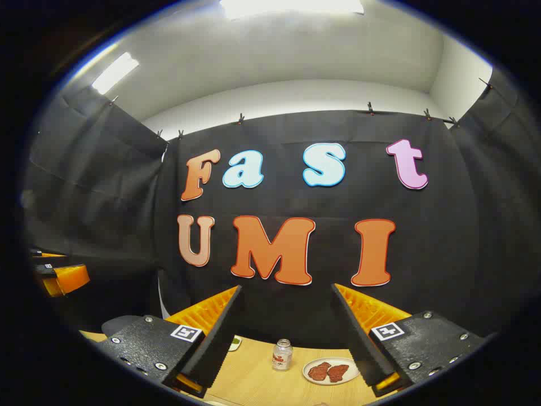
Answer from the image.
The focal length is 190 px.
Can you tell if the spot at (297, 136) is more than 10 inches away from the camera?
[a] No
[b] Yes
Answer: [b] Yes
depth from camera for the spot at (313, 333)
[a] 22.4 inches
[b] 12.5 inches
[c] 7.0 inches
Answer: [a] 22.4 inches
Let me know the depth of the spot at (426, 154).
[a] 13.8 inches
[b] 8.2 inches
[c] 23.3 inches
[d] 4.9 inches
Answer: [c] 23.3 inches
